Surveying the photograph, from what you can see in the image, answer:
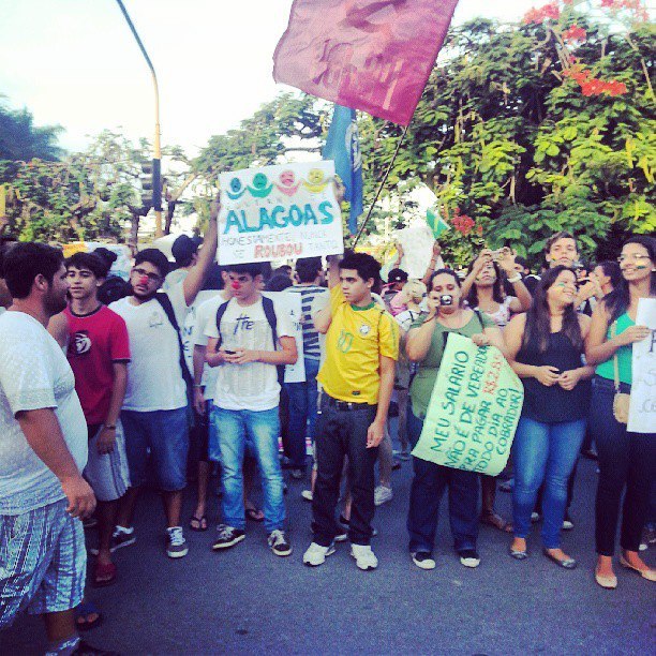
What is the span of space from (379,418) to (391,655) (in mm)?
1303

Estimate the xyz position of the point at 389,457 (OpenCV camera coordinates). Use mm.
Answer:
(493, 1033, 4977)

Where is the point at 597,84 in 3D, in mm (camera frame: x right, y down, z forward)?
(4974, -4499, 11477)

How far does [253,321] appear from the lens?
4.05 m

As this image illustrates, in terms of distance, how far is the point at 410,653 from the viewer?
9.59ft

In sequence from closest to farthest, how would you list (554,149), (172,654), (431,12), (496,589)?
(172,654), (496,589), (431,12), (554,149)

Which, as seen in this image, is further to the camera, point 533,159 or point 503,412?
point 533,159

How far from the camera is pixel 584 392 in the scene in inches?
149

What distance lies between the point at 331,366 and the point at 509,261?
1545 millimetres

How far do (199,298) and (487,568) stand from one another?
291 cm

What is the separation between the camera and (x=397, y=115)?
433cm

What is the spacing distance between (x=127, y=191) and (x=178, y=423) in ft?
55.7

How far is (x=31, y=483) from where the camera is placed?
96.9 inches

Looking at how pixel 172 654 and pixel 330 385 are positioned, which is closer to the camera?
pixel 172 654

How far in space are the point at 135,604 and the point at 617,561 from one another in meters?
2.91

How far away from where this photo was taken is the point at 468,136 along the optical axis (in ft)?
43.5

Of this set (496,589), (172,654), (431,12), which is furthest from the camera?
(431,12)

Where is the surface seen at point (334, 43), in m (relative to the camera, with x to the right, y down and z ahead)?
(0.05, -2.01, 4.40)

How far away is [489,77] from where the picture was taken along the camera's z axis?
12711mm

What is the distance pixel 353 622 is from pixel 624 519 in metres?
1.77

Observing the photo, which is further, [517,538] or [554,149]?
[554,149]

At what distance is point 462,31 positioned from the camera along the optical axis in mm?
13375

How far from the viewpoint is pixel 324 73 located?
173 inches
